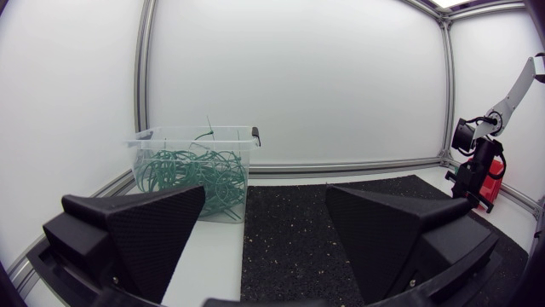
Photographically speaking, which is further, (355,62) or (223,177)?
(355,62)

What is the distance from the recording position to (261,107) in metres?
0.608

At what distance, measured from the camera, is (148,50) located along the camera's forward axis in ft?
1.713

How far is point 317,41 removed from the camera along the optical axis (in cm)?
56.9

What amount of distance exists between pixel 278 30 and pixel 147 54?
1.461 feet

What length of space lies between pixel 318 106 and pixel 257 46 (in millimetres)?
279

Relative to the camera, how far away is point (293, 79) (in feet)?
1.952

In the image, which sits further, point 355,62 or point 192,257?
point 355,62

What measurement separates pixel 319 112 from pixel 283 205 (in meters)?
0.345

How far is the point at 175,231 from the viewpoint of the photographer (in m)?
0.072

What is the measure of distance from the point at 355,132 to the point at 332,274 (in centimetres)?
53.4

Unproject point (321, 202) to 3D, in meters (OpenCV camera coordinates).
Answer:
(0.135, 0.151, 0.429)

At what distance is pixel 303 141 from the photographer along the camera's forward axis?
25.21 inches

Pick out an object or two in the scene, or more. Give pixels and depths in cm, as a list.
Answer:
- bin (192, 171): 32.8 cm

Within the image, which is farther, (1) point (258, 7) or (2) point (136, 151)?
(1) point (258, 7)

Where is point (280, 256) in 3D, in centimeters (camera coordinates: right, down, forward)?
(2.5, 18.2, 26.1)

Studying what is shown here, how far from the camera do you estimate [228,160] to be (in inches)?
12.73

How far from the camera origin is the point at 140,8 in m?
0.447
